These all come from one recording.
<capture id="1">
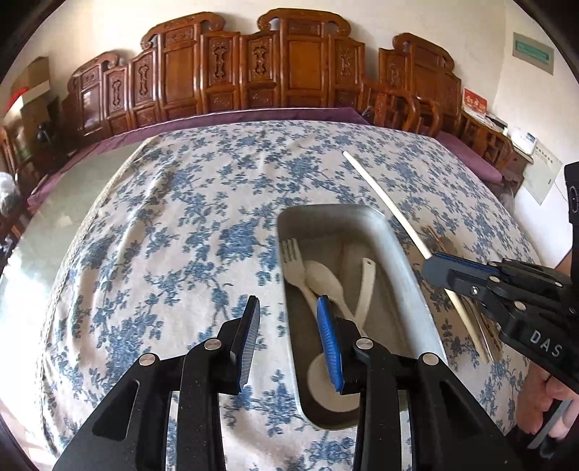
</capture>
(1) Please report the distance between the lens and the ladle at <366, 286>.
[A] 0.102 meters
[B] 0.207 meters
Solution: B
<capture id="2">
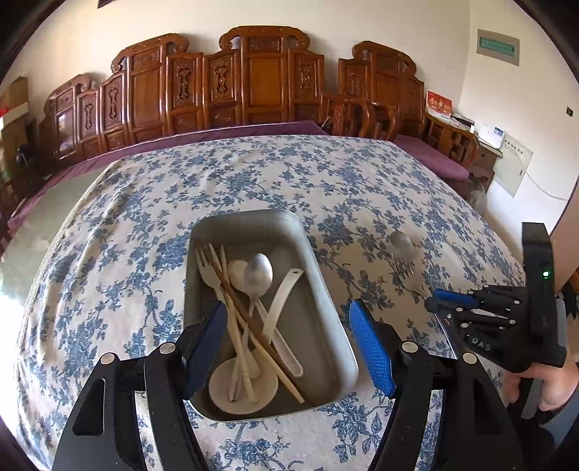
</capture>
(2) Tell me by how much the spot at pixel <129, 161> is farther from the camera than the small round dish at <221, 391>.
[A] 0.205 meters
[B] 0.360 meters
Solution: B
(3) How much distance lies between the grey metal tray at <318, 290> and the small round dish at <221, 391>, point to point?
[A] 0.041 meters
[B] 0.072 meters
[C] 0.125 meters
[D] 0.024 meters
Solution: C
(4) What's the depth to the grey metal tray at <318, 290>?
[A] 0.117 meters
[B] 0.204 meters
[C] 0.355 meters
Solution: B
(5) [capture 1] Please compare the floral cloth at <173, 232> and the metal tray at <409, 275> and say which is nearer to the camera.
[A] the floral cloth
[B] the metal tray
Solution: B
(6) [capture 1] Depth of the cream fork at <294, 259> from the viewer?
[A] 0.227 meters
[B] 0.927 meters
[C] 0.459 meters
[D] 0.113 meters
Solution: A
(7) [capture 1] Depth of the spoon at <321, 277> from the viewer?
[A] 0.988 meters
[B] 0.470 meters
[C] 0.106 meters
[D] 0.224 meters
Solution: D
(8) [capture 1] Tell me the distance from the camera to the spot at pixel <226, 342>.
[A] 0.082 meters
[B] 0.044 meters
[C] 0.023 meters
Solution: A
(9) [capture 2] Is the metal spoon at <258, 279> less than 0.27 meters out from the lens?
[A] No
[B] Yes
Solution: B
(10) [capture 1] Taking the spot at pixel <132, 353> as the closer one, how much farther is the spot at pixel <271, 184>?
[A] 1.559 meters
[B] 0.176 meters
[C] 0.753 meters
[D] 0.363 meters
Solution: B
